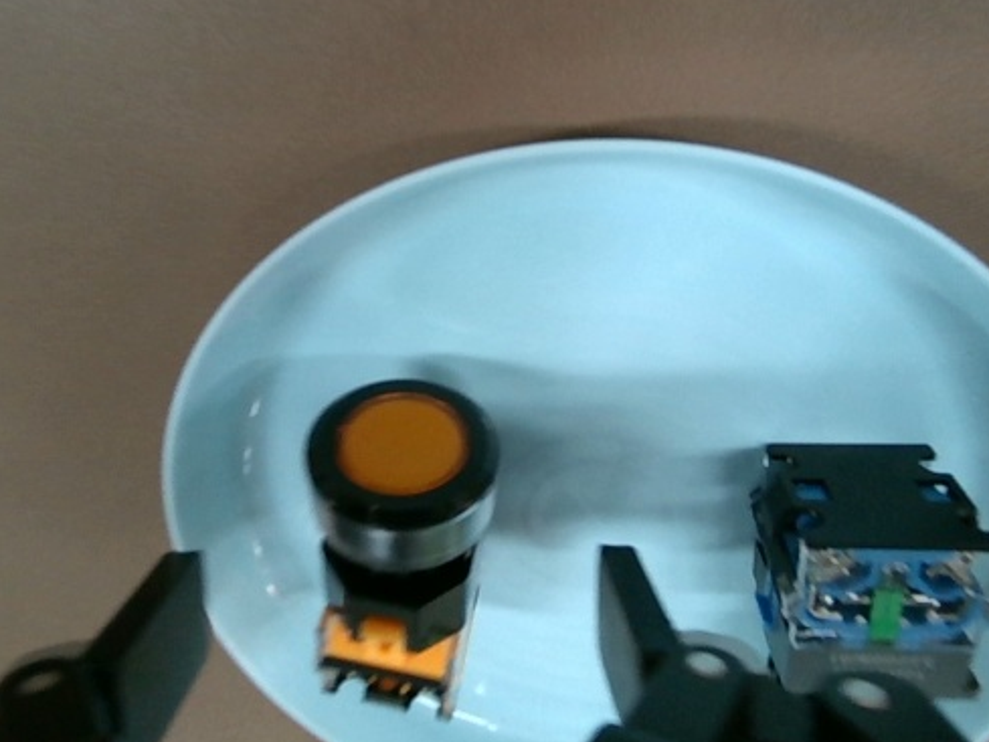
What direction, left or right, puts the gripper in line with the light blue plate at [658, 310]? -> right
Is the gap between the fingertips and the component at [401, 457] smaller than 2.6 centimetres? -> nope
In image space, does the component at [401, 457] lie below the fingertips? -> nope
